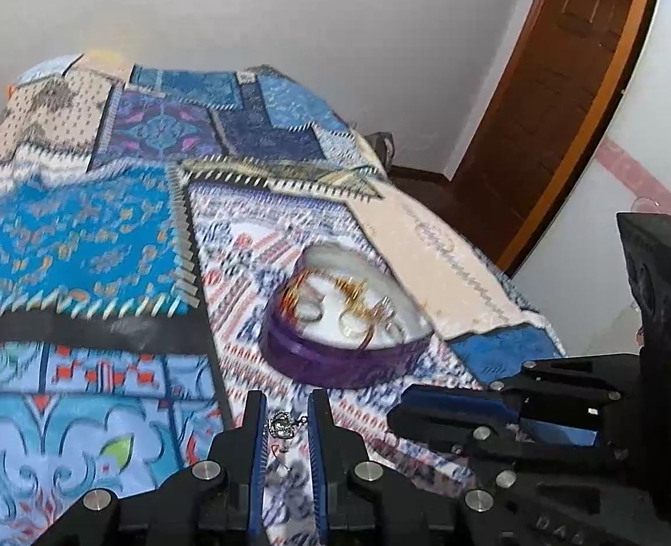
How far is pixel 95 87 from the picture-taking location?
18.90 inches

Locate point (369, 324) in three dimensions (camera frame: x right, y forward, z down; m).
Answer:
(0.021, 0.217, 0.031)

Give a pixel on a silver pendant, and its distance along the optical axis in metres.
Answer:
(280, 424), 0.169 metres

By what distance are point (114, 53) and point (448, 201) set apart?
202.9 cm

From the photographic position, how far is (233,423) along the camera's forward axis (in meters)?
0.170

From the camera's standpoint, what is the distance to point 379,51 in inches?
60.60

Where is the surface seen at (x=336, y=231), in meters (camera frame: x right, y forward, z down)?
(0.001, 0.341, -0.039)

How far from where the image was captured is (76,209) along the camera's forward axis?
24.3cm

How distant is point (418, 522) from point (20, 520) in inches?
6.25

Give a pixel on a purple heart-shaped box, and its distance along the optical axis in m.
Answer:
(347, 364), 0.184 m

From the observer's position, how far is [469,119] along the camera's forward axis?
2.093 metres

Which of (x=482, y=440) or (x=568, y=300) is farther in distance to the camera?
(x=568, y=300)

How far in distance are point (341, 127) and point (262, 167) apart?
46.4 centimetres

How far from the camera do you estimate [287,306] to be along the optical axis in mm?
190

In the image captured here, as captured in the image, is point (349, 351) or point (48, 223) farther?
point (48, 223)

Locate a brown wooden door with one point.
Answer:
[557, 70]

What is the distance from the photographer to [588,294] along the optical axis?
1.006 metres

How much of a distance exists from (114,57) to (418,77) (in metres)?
1.497

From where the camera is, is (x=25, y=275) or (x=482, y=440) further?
(x=25, y=275)

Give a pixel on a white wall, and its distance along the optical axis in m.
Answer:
[318, 5], 1.255 m

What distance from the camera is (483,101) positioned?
1.975 m
